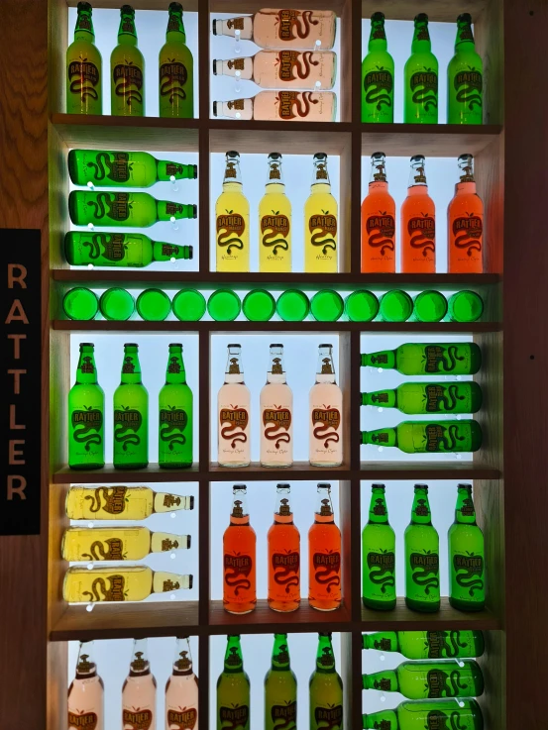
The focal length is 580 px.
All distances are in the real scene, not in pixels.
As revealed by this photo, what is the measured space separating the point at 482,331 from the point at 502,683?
796 mm

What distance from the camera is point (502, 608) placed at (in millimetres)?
1316

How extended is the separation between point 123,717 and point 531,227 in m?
1.43

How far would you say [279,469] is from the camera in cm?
132

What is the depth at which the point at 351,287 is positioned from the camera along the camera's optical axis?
139cm

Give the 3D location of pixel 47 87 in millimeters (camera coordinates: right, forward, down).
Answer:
(-491, 1265, -601)

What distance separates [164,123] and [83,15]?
341mm

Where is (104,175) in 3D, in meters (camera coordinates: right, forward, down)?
(-0.39, 1.34, -0.43)

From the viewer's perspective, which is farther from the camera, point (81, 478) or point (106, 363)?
point (106, 363)

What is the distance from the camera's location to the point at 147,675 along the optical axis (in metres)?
1.31

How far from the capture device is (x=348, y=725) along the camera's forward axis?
1364mm

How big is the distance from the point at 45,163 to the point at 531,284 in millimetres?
1111

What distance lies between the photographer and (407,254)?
4.56 ft

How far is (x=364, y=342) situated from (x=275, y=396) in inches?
12.5

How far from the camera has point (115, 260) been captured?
1342mm

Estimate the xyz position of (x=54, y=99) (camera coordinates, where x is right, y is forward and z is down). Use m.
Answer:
(-0.49, 1.32, -0.60)

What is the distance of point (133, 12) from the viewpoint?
1353 millimetres

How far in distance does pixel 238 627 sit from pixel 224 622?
3 cm

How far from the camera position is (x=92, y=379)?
1.36m
